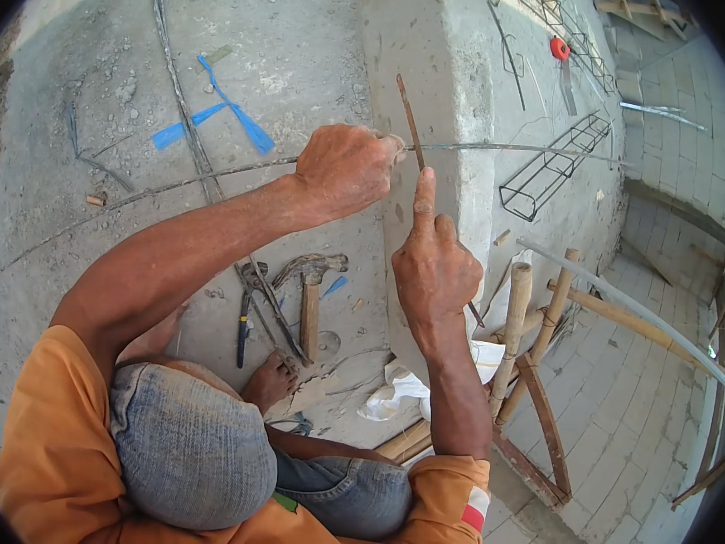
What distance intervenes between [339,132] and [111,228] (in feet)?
1.178

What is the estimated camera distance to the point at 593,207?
115.5 centimetres

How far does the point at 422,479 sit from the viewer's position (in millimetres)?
260

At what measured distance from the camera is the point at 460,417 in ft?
0.855

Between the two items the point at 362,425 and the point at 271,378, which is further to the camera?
the point at 362,425

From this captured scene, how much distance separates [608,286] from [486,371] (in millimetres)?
494

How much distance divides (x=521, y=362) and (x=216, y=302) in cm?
120.8

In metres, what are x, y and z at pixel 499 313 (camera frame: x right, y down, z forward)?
(0.483, 0.144, 0.889)

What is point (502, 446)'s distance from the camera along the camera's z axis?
2.873ft

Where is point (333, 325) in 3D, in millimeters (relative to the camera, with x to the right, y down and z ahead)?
(-57, 109, 554)

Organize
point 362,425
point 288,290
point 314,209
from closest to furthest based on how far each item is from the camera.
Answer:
1. point 314,209
2. point 288,290
3. point 362,425

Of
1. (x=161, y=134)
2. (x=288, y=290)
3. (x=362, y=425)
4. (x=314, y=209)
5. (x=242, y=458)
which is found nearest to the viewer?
(x=242, y=458)

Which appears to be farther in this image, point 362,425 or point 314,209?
point 362,425

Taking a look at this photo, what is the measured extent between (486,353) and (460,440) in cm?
56.9

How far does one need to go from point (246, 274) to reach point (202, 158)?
0.189 m

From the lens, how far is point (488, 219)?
13.90 inches

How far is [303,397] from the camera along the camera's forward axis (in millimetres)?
599

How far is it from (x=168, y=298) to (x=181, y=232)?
0.052 metres

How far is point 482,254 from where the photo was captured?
0.376m

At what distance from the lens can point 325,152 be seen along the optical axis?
0.218 meters

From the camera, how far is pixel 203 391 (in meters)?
0.130

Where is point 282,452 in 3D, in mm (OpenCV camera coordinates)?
(-102, 234, 295)

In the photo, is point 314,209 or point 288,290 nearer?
point 314,209
